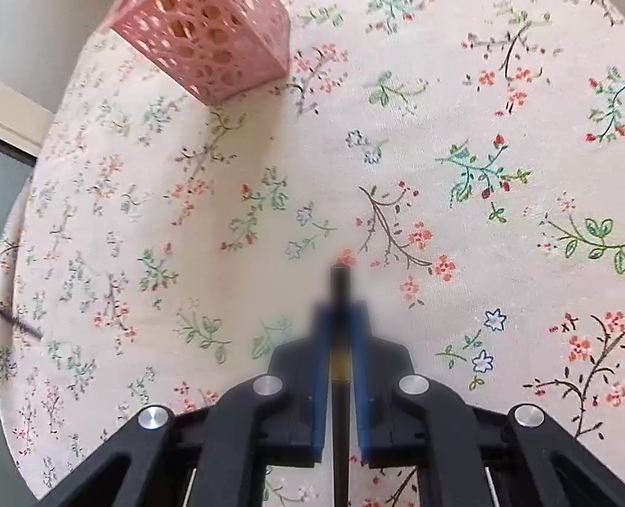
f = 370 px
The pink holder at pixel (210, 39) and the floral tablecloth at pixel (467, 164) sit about 16cm from each other.
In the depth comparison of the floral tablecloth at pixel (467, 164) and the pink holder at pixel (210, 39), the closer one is the floral tablecloth.
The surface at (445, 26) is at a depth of 18cm.
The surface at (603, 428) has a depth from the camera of 11cm.
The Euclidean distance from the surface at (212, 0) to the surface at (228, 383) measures 20cm.
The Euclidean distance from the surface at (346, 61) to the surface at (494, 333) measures 17cm.
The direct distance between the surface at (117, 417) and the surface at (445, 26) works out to 34cm.
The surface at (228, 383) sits 19cm from the camera.
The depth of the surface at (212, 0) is 15cm.
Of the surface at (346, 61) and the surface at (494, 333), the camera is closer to the surface at (494, 333).
